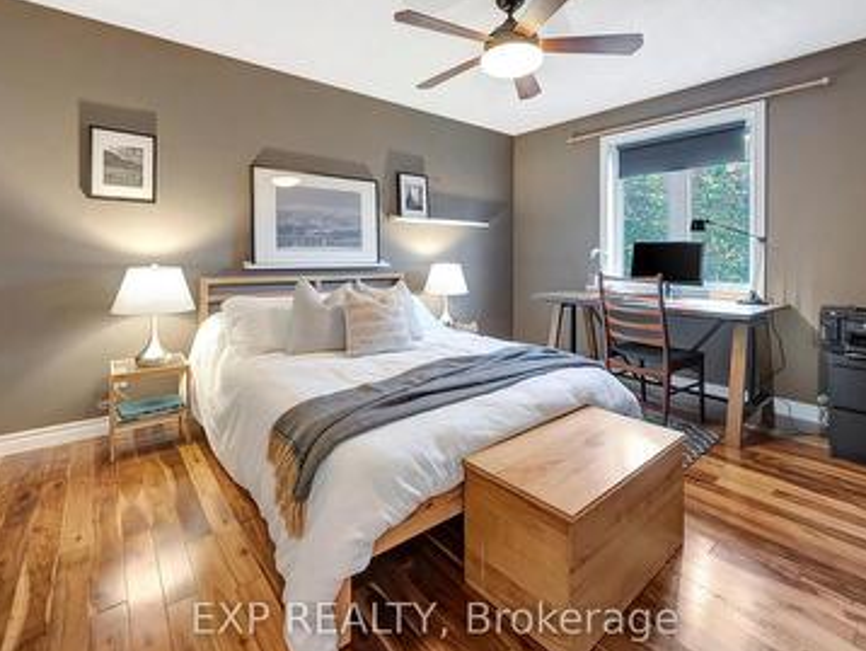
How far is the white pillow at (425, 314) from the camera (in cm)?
298.2
